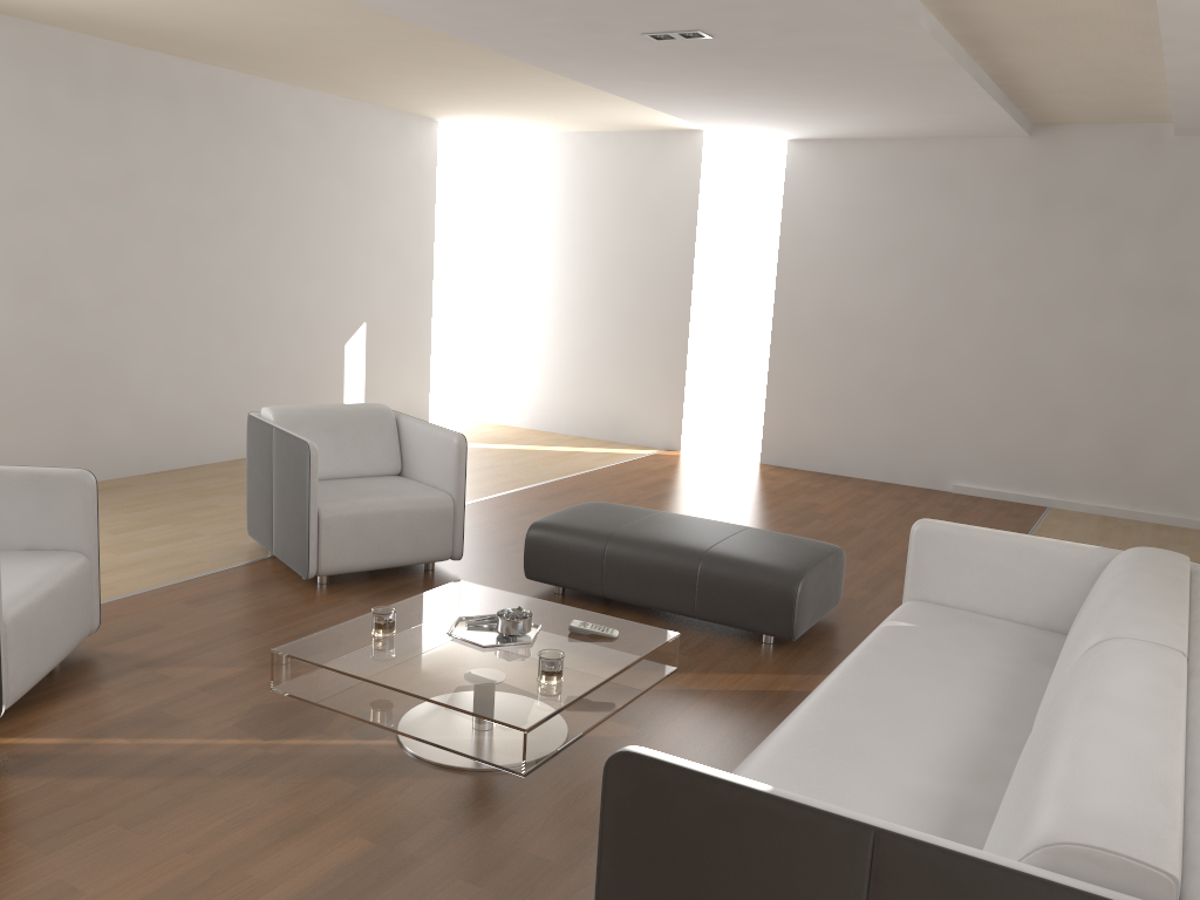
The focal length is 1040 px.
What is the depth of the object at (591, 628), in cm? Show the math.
Opposite edges: (569, 624), (619, 635)
Real size ≈ 16.5 cm
Size in pixels = √((619 - 569)² + (635 - 624)²) = 51 px
Depth = focal length · real size / size in pixels = 1040 · 16.5 / 51 = 336.5 cm
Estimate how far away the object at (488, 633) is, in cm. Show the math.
Opposite edges: (446, 634), (541, 629)
Real size ≈ 29.9 cm
Size in pixels = √((541 - 446)² + (634 - 629)²) = 95 px
Depth = focal length · real size / size in pixels = 1040 · 29.9 / 95 = 327.3 cm
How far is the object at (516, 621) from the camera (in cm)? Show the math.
Opposite edges: (496, 616), (532, 616)
Real size ≈ 11.2 cm
Size in pixels = 532 - 496 = 36 px
Depth = focal length · real size / size in pixels = 1040 · 11.2 / 36 = 323.6 cm
